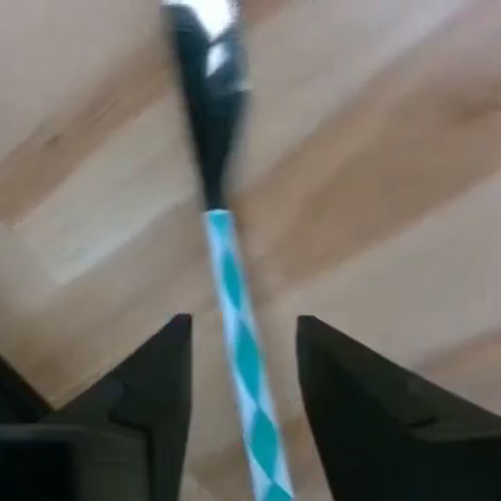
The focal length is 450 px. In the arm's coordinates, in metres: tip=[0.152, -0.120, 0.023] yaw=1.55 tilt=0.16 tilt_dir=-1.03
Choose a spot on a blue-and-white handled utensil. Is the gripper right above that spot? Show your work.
Blue-and-white handled utensil: at (230, 284)
Spot straight below the gripper: (252, 268)
Offset right in the picture ≈ -0.007 m
Offset up in the picture ≈ -0.004 m
Picture right, in the arm's axes = (cos(yaw), sin(yaw)) = (cos(1.55), sin(1.55)) = (0.021, 1.000)
Picture up, in the arm's axes = (-sin(yaw), cos(yaw)) = (-1.000, 0.021)
Move = offset right × picture right + offset up × picture up = -0.007 × (0.021, 1.000) + (-0.004) × (-1.000, 0.021) = (0.004, -0.007) m
Goal = tip + move = (0.152, -0.120) + (0.004, -0.007) = (0.156, -0.127) m
Length of the move = √(0.004² + (-0.007)²) = 0.008 m
Lined up (within 0.02 m)? 0.008 < 0.02, so yes
